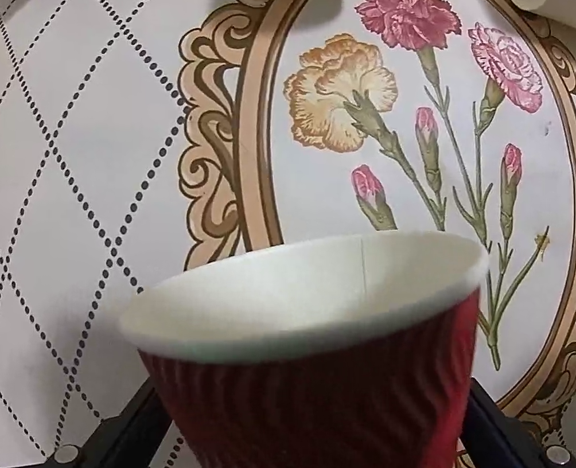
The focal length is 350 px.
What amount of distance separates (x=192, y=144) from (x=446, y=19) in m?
0.131

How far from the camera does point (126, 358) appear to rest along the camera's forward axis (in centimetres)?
12.9

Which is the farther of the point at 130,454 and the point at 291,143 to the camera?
the point at 291,143

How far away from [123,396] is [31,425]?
7.1 cm

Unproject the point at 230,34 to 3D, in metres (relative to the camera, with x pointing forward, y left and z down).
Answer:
(0.134, 0.026, -0.088)

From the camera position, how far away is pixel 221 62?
0.439 feet

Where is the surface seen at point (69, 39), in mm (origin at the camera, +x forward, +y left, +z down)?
(135, 112, -104)

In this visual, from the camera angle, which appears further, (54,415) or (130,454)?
(54,415)

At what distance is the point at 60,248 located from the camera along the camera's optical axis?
131 millimetres

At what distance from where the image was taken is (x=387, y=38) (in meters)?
0.134

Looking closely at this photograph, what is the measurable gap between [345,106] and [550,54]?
12.8 cm

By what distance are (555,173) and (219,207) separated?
0.506 ft

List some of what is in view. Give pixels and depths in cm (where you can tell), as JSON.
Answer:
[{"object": "round table", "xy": [76, 131], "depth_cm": 13.3}, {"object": "red ribbed paper cup", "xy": [318, 417]}]

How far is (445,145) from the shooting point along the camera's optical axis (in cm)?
13.2

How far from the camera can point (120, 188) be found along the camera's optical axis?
13.2cm

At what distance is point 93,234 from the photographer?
13.1cm

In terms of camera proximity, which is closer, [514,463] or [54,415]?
[514,463]

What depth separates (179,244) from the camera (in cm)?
13.1
